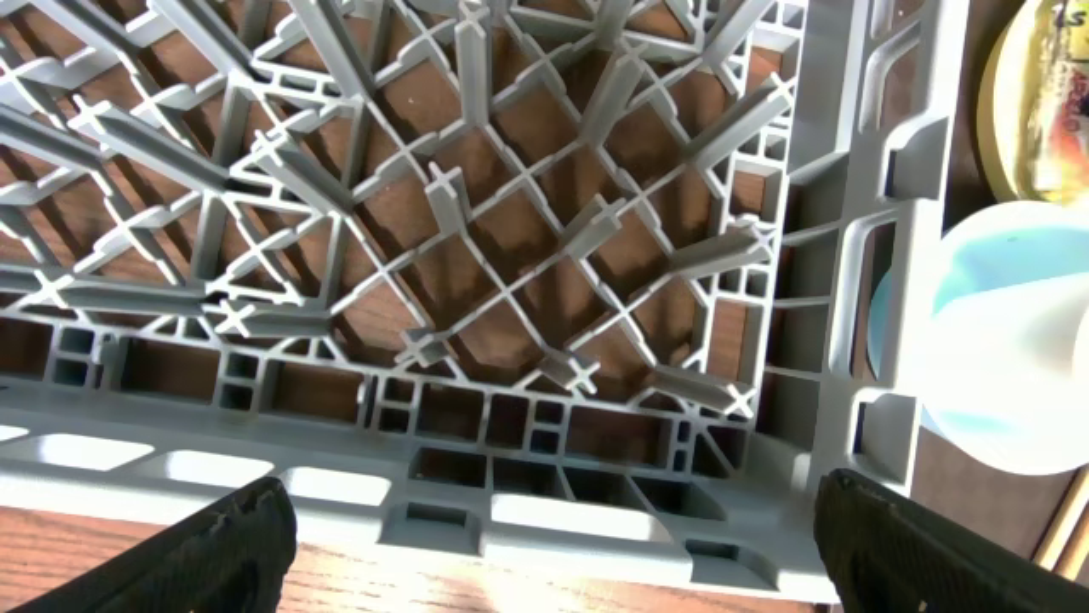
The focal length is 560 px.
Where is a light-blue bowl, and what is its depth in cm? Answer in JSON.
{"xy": [1004, 324], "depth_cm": 22.3}
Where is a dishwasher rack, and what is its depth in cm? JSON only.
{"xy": [509, 256], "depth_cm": 26.3}
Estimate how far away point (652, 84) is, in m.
0.257
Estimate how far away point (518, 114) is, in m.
0.266
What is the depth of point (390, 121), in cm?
26.1
